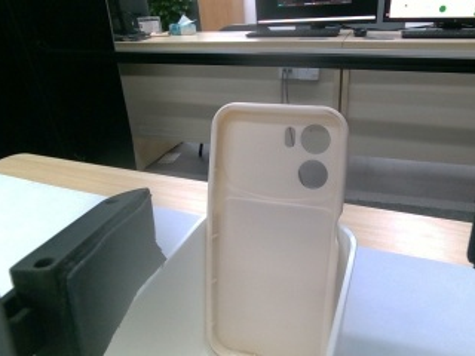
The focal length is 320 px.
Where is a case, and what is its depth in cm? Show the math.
Pixel: (278, 147)
Endpoints: (208, 227), (337, 233)
Size in pixels = √((337 - 208)² + (233 - 227)²) = 129 px
True size ≈ 8.1 cm
Depth = focal length · true size / size in pixels = 320 · 8.1 / 129 = 20.1 cm
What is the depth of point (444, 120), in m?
1.290
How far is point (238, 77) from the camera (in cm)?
143.9
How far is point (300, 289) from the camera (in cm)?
20.6
